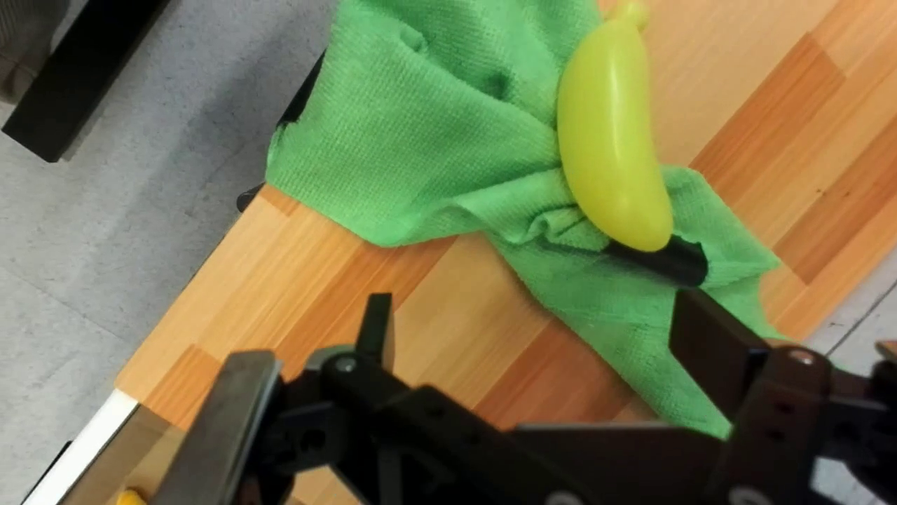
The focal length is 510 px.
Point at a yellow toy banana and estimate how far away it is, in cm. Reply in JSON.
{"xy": [613, 133], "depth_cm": 18.0}
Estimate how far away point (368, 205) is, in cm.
21.3
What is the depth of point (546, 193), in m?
0.20
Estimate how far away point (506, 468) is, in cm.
7.8
